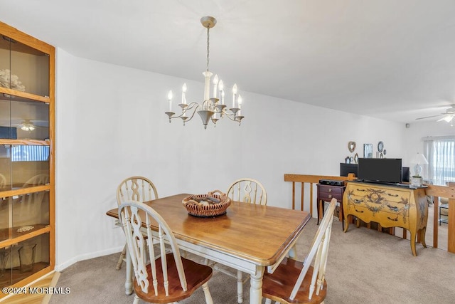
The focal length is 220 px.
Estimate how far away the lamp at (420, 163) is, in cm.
315.8
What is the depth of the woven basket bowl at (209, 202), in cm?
167.3
